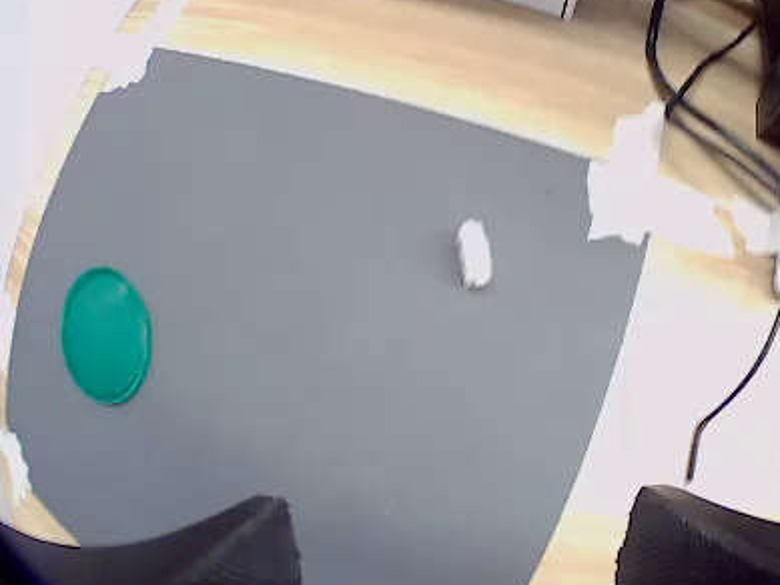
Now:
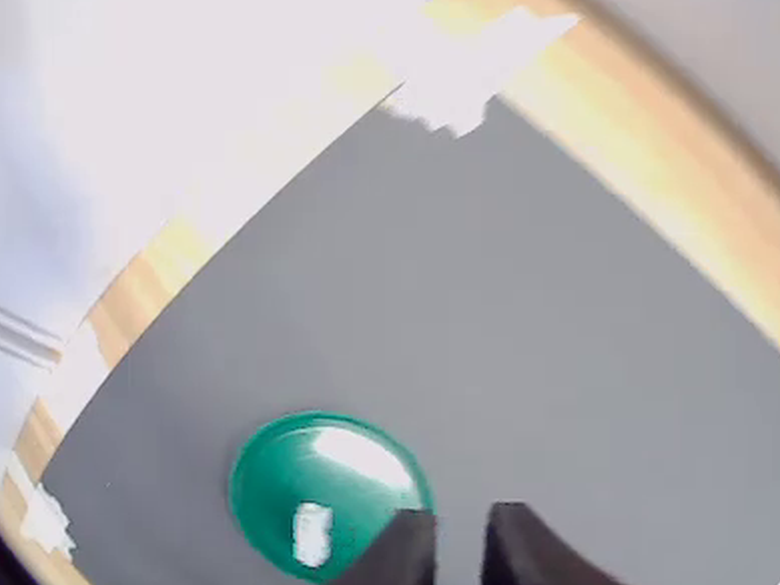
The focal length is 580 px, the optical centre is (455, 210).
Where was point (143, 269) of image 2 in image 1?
[20, 245]
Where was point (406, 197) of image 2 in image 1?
[115, 132]
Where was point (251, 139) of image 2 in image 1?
[51, 146]
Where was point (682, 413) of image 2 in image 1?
[315, 194]
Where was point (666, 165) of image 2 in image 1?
[273, 25]
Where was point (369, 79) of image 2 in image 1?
[97, 79]
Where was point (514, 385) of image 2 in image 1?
[180, 214]
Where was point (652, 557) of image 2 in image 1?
[340, 341]
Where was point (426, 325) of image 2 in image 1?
[130, 199]
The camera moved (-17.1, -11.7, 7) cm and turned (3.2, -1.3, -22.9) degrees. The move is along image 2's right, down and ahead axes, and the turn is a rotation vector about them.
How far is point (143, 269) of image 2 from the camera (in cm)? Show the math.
In image 1: (20, 245)
Lens distortion: too large to triangulate
Estimated depth ≈ 22.8 cm
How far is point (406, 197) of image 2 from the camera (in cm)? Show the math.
In image 1: (115, 132)
Lens distortion: too large to triangulate
Estimated depth ≈ 25.8 cm
